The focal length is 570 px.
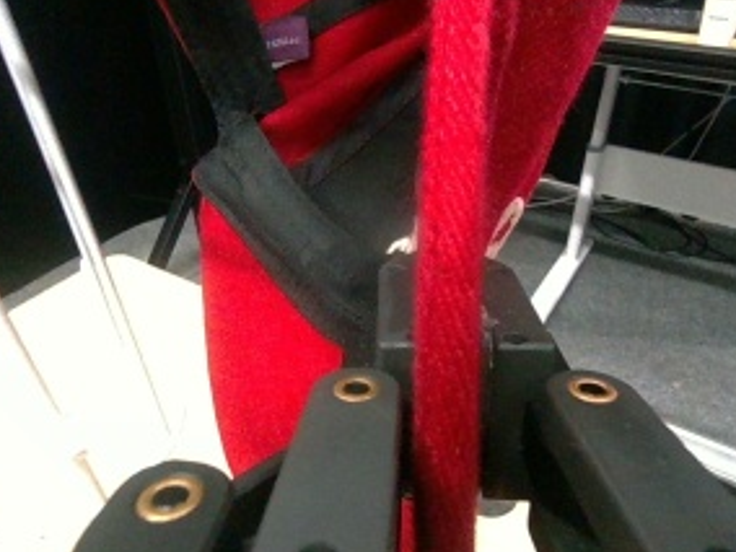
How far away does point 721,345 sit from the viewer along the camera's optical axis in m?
1.43

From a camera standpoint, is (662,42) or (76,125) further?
(76,125)

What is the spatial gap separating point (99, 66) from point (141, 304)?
1041 mm

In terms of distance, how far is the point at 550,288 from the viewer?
157.8cm

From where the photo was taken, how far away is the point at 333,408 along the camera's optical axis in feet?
0.23

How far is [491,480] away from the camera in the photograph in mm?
84

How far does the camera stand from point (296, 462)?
0.06 meters

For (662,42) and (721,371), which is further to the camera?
(721,371)

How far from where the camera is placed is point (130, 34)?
4.798 ft

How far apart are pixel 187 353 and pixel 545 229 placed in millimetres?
1569

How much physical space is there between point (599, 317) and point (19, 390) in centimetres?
139.0

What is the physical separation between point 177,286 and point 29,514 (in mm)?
298

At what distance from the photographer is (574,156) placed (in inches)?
75.56

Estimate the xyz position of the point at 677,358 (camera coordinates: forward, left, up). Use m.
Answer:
(1.400, -0.786, -0.211)

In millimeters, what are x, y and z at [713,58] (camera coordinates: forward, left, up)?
(853, -537, 338)

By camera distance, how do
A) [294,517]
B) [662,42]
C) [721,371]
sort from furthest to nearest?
1. [721,371]
2. [662,42]
3. [294,517]

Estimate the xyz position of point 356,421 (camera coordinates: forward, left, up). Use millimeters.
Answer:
(68, 1, -17)

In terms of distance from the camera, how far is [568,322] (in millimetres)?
1519

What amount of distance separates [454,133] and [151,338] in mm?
591

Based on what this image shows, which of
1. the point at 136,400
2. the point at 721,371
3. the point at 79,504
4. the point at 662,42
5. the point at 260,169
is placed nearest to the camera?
the point at 260,169

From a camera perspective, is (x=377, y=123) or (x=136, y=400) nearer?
(x=377, y=123)

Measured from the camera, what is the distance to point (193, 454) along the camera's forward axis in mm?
481

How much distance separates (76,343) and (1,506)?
0.19 m
